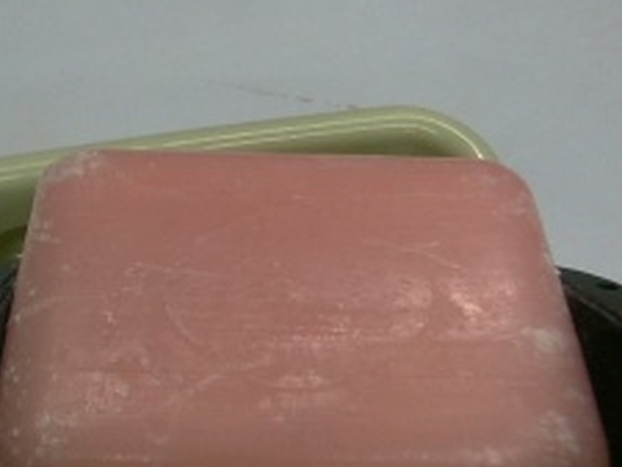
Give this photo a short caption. Pink soap bar up close
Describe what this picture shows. A scuffed pink bar with rounded corners, which looks like soap, fills most of the view, with a pale green tray-like object behind it and dark curved parts at either side.
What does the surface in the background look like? Plain and pale grey
What distance is the spot at pixel (164, 368) from the camera at, in inches? Just the number. 2.7
